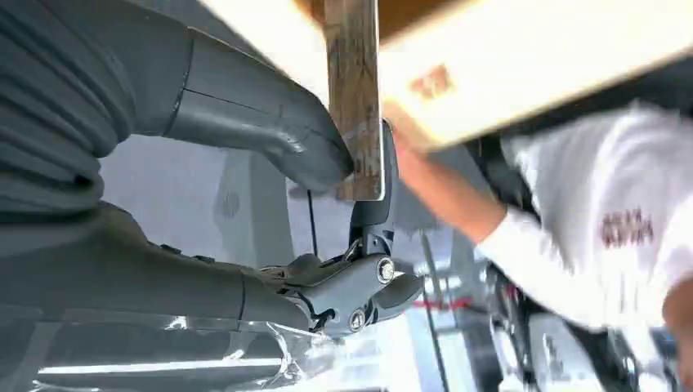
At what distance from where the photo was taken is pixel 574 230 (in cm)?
75.5

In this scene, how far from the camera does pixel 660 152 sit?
2.371ft

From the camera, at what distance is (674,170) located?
0.699 metres

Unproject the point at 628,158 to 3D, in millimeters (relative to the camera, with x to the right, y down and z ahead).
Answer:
(592, -84, 735)

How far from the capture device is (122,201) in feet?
6.322

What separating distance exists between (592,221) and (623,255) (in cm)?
8.3

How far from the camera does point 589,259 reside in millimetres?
728

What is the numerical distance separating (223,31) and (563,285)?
115.9 cm

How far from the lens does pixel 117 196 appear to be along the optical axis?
1.874 meters

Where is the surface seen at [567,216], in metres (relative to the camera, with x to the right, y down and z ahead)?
(0.487, 0.038, 0.775)

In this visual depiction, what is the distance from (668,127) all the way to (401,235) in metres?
2.539

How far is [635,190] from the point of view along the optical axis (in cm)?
71.0

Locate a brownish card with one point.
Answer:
[357, 98]

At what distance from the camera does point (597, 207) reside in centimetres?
73.6

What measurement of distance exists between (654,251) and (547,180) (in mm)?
249
